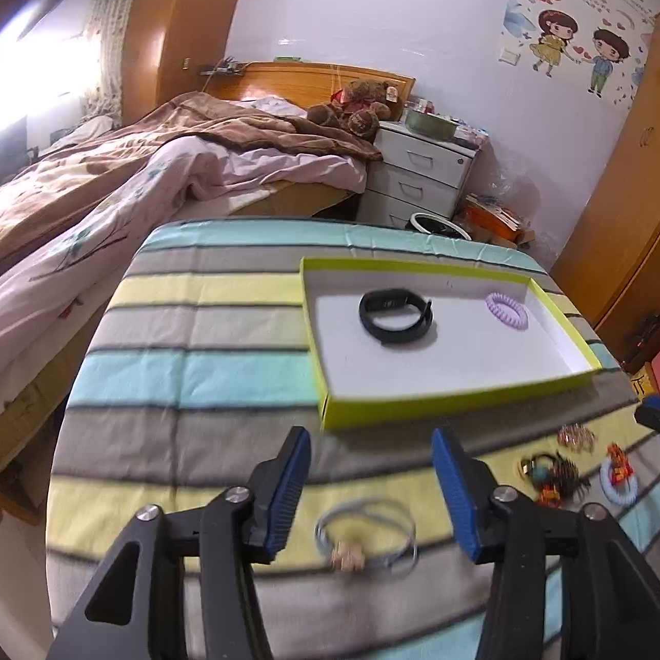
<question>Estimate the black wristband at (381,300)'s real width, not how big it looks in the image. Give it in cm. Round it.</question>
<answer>About 6 centimetres, judging by the image.</answer>
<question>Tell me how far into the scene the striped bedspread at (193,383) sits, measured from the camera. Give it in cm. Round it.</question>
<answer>The striped bedspread at (193,383) sits about 19 centimetres away.</answer>
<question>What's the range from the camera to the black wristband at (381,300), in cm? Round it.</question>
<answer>That's 27 centimetres.</answer>
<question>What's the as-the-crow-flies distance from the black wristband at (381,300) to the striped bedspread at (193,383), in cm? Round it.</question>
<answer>Close to 17 centimetres.</answer>
